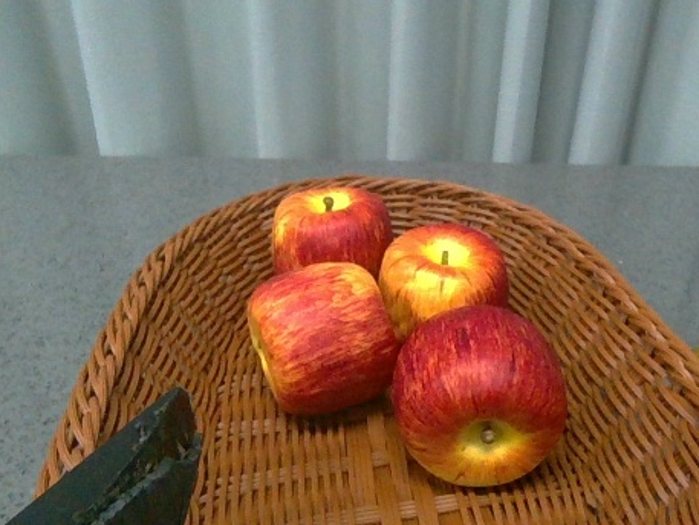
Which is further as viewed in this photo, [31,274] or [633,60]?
[633,60]

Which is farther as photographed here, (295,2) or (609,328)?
(295,2)

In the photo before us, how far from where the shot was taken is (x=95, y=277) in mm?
432

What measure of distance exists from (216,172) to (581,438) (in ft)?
1.473

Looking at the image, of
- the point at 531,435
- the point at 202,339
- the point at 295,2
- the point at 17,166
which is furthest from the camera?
the point at 17,166

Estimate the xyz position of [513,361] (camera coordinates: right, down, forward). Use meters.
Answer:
(0.060, 0.037, 0.221)

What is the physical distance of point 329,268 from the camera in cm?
28.1

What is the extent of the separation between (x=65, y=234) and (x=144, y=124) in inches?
7.42

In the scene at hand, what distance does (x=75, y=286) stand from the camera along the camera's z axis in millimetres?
422

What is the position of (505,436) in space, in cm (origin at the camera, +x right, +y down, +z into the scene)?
(5.9, 6.6, 22.8)

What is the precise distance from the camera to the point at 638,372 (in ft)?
0.823

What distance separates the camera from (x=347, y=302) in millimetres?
265

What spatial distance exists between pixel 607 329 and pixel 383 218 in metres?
0.129

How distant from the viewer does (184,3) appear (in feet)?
1.974

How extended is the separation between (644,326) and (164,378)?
8.33 inches

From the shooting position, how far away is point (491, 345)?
22.7cm

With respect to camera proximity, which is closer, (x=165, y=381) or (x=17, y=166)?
(x=165, y=381)

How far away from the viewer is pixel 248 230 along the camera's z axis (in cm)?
37.2

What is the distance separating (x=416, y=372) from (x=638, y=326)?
0.104 m

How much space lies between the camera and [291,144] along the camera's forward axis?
64.0 cm

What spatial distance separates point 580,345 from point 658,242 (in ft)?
0.734

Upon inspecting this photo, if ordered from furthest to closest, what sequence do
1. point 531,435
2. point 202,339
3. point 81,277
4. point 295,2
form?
point 295,2 > point 81,277 > point 202,339 > point 531,435

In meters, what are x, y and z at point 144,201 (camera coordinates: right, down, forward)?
(-0.179, -0.053, 0.545)
